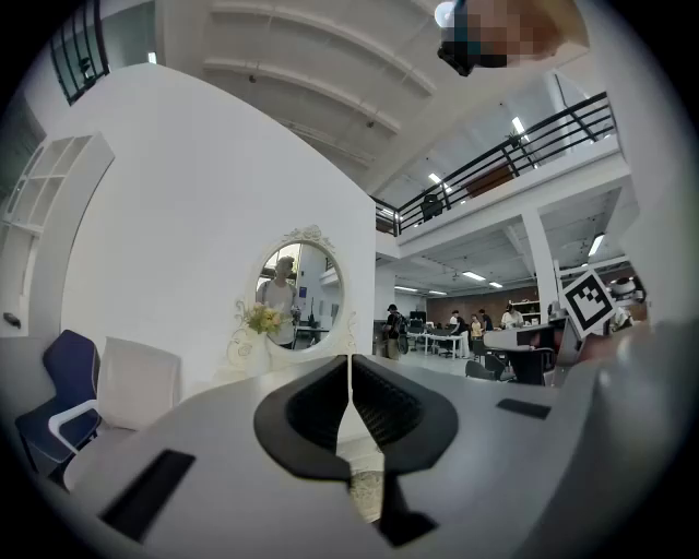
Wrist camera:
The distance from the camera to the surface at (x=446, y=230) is 2.70 metres.
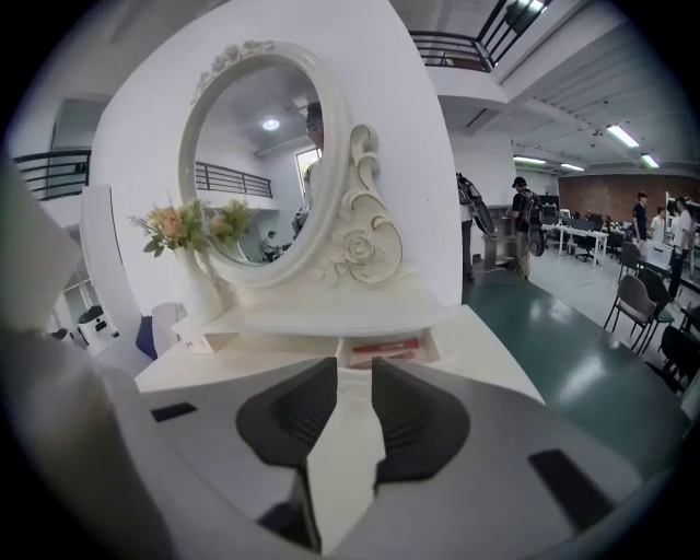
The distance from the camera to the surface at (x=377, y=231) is 0.31 metres.
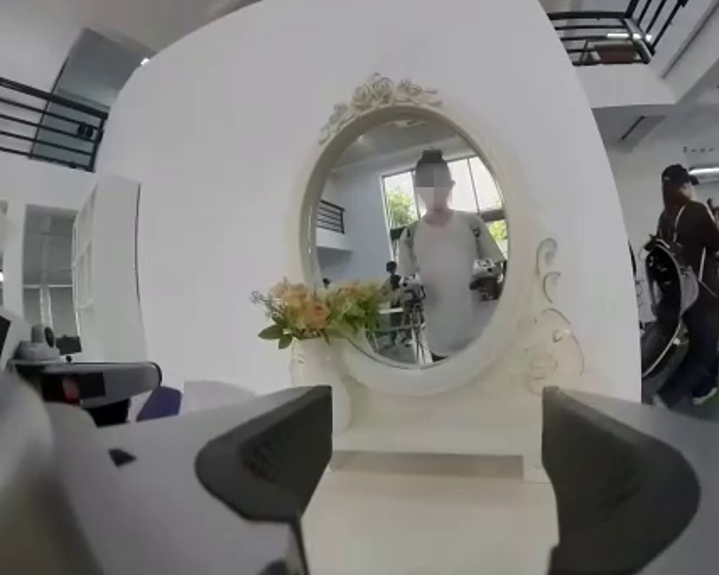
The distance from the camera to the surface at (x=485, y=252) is 0.45 metres.
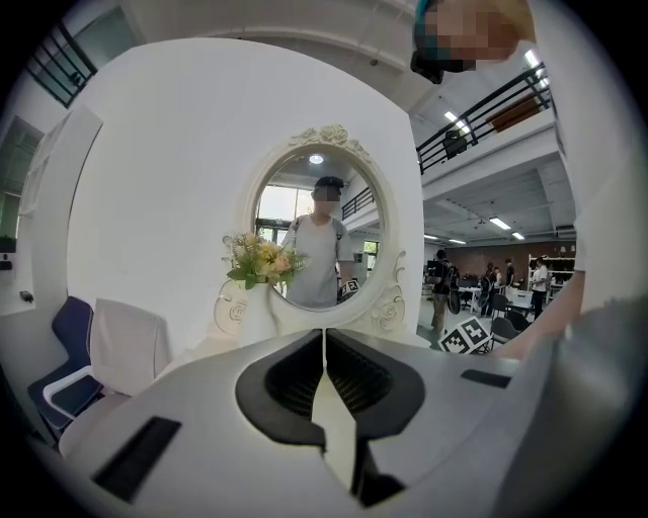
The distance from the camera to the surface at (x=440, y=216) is 3.42 metres.
